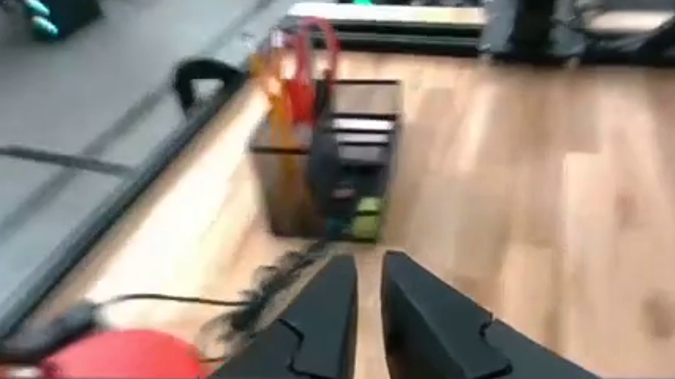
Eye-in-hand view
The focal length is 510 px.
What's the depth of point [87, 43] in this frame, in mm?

That's 3401 mm.

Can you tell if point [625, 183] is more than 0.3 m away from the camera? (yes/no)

Yes

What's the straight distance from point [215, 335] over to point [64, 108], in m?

Just about 2.740 m.

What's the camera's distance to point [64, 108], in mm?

Its depth is about 2696 mm.

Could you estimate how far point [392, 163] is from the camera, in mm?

526 mm, roughly.

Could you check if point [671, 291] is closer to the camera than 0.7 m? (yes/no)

Yes

